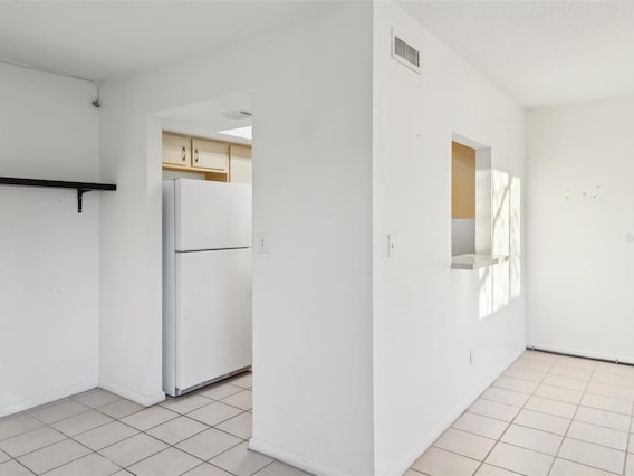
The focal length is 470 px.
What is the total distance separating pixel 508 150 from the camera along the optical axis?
13.4 ft

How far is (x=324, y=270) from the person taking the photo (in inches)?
93.2

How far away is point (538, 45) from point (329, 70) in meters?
1.45

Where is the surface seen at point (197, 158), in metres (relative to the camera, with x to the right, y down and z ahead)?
(-1.14, -0.76, 4.39)

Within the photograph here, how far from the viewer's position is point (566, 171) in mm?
4455

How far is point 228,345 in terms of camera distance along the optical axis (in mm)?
3791

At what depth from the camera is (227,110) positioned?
3.15 m

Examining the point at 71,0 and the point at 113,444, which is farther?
the point at 113,444

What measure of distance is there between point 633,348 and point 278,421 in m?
3.47

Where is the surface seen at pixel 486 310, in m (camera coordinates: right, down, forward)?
(1.29, 0.55, 3.56)

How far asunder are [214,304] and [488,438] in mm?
2144

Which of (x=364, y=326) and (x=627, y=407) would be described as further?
(x=627, y=407)

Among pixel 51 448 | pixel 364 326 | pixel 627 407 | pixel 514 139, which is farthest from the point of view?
pixel 514 139

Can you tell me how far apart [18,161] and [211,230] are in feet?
4.64

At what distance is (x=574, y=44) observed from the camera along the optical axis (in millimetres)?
2875

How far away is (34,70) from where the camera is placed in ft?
10.8

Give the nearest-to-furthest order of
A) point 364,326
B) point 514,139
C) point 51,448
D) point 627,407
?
point 364,326
point 51,448
point 627,407
point 514,139

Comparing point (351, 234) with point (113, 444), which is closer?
point (351, 234)

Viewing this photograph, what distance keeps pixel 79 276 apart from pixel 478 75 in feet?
11.0

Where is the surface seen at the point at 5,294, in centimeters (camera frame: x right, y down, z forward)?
(-213, 39, 314)

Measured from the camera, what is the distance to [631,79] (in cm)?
366

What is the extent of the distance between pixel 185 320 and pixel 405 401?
1.79 m

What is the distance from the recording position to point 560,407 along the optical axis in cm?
328
